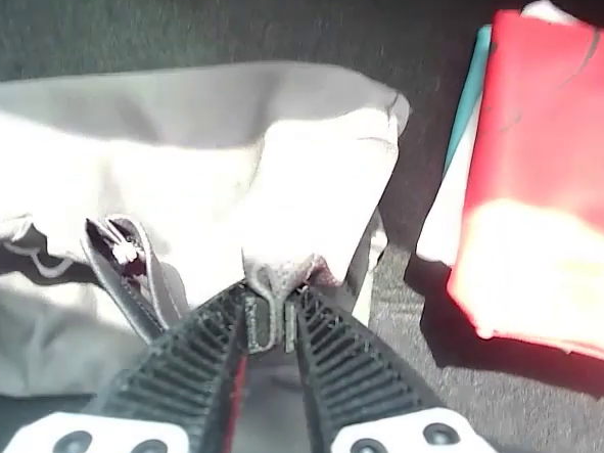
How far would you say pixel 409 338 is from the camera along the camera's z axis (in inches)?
11.44

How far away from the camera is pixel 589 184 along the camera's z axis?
21.6 cm

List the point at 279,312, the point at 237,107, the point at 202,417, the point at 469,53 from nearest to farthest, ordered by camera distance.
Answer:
the point at 202,417 → the point at 279,312 → the point at 237,107 → the point at 469,53

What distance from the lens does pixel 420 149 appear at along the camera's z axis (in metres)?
0.284

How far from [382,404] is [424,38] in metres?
0.263

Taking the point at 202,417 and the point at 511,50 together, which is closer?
the point at 202,417

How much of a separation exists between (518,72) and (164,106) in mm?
167

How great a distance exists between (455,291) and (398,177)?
0.087 meters

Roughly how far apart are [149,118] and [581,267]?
0.197 meters

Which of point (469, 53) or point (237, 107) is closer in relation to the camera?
point (237, 107)

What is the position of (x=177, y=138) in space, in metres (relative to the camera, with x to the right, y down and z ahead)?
(-0.050, -0.036, 0.186)

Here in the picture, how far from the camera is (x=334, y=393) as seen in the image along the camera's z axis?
0.070 metres

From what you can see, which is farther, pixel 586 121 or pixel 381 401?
pixel 586 121

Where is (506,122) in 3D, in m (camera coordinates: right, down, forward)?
(0.097, -0.049, 0.222)

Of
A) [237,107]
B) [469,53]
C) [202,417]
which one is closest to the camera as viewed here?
[202,417]

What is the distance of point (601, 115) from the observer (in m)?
0.222

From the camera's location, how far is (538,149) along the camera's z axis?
21.9cm

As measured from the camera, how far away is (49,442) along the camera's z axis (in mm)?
55

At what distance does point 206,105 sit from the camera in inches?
7.37

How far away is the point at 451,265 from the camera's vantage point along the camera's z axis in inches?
9.27

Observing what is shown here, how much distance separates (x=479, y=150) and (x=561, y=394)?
174 millimetres

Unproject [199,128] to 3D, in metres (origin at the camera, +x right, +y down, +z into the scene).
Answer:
(-0.041, -0.040, 0.187)

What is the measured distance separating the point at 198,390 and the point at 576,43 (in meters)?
0.244
